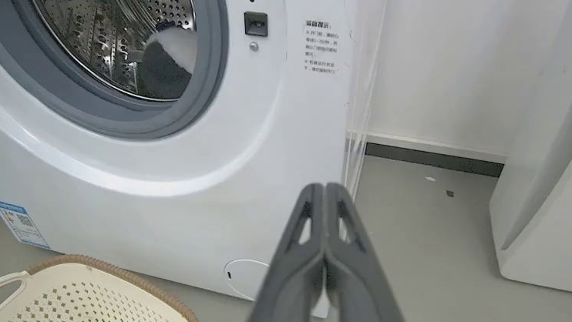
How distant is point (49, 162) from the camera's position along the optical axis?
573 millimetres

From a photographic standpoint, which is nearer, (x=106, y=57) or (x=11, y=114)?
(x=11, y=114)

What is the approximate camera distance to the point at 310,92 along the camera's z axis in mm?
376

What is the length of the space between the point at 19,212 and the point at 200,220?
37.2cm

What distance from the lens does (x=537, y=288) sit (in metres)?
0.665

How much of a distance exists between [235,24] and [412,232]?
0.595m

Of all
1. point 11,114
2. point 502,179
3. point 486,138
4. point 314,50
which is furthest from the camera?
point 486,138

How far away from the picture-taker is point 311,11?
0.331 metres

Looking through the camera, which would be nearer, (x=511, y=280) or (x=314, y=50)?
(x=314, y=50)

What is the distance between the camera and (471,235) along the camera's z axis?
30.67 inches

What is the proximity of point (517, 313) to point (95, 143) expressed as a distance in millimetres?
740

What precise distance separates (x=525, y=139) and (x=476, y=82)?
0.212 metres

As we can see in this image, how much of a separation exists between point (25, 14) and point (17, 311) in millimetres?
411

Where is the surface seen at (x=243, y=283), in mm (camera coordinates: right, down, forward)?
(-69, 196, 609)

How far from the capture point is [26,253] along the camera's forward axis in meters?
0.776

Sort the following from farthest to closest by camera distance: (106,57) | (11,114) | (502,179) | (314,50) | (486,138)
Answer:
1. (486,138)
2. (502,179)
3. (106,57)
4. (11,114)
5. (314,50)

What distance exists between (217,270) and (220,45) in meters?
0.363

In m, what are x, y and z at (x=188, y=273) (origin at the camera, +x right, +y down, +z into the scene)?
(-0.163, 0.187, 0.640)

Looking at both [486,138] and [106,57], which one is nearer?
[106,57]

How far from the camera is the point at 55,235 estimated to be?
698 millimetres

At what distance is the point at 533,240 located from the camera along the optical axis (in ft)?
1.948

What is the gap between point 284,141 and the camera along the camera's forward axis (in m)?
0.419

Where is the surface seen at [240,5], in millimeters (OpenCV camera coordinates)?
(-43, -148, 370)
